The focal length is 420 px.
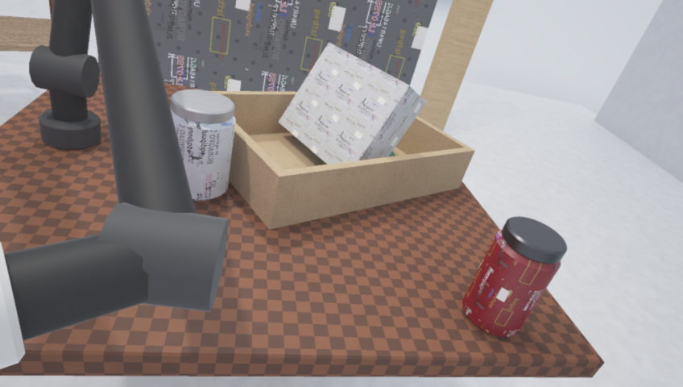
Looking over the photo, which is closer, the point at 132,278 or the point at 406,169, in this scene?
the point at 132,278

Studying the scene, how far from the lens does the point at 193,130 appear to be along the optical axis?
0.471 meters

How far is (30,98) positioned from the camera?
2254 millimetres

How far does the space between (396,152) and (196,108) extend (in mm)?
432

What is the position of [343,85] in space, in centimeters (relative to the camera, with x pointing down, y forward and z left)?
(-16.8, 65.4, -0.3)

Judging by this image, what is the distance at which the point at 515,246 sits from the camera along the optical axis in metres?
0.400

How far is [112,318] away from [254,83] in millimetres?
773

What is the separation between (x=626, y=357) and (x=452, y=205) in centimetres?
145.1

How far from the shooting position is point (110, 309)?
0.680 feet

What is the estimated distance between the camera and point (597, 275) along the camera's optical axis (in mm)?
2088

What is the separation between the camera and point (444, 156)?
660 millimetres

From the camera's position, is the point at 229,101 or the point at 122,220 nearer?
the point at 122,220

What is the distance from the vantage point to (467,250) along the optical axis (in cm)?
57.7

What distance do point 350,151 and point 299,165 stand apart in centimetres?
9.9

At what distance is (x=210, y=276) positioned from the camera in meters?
0.216

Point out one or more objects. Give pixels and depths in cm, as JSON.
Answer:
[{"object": "box", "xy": [350, 109], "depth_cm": 63.2}, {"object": "jar", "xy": [513, 276], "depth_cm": 40.6}]

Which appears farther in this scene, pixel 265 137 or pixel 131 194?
pixel 265 137

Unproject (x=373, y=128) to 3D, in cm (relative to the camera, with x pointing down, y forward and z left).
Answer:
(-9.2, 59.7, -4.5)
